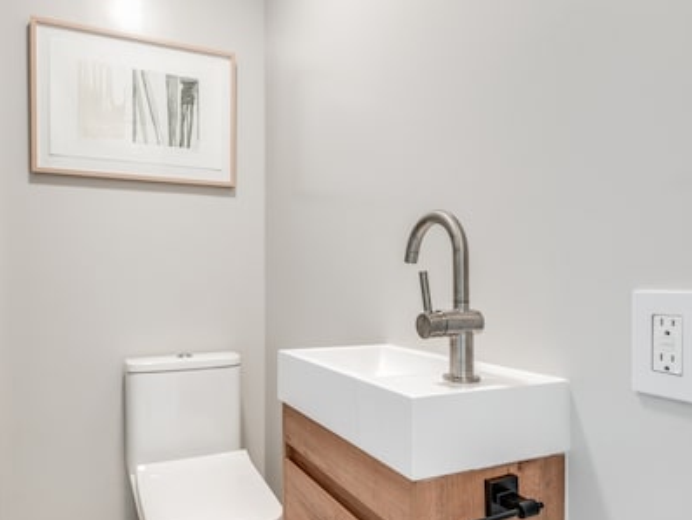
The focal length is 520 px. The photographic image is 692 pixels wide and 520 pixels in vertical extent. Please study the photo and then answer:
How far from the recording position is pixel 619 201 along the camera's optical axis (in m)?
0.71

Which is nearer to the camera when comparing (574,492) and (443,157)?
(574,492)

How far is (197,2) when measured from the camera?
196 cm

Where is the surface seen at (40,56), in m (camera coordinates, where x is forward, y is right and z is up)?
(1.68, -1.02, 0.67)

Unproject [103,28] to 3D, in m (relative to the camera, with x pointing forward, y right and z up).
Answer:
(1.79, -0.85, 0.80)

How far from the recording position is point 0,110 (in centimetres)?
164

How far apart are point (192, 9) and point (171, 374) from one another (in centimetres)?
135

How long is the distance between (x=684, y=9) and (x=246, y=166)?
159 cm

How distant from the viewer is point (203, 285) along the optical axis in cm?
191

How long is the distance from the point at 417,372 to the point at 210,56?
1.51 m

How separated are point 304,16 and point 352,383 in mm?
1363

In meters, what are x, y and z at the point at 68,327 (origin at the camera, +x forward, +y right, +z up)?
(1.70, -0.96, -0.23)

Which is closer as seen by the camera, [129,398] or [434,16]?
[434,16]

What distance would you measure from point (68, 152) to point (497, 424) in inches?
64.4

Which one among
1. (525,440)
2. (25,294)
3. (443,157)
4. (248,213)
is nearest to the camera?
(525,440)

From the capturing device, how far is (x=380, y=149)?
4.16 feet

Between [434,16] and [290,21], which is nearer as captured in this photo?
[434,16]

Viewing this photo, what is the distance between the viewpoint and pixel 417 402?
0.65 metres

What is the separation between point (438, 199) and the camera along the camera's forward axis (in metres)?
1.06

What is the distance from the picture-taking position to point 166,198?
6.15 ft

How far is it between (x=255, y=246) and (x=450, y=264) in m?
1.15

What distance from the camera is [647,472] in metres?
0.66

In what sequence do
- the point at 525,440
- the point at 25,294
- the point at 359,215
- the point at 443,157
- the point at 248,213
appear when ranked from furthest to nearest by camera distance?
the point at 248,213 → the point at 25,294 → the point at 359,215 → the point at 443,157 → the point at 525,440
